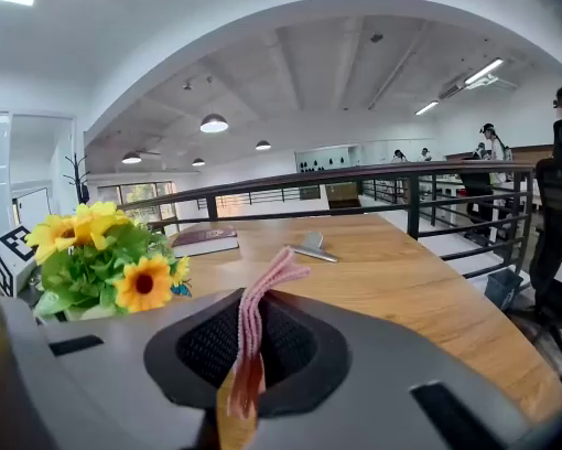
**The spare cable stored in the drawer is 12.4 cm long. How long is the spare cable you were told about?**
The spare cable is 12.4 cm long.

**Measure pixel 268,255 to the point @ 313,250, straight line. I need it in millimeters. Just the number.**
127

**depth of the point @ 313,250
I need it in millimeters. Just the number.**
454

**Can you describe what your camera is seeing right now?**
I see a wooden tabletop with yellow artificial-looking flowers, a book and a silvery object on it, a pink strip of material in front of my gripper, and a bright indoor space with railings and people in the background.

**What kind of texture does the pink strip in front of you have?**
Ribbed, with lengthwise ridges

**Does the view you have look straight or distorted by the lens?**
It looks distorted, with the wide-angle lens bending straight lines into curves.

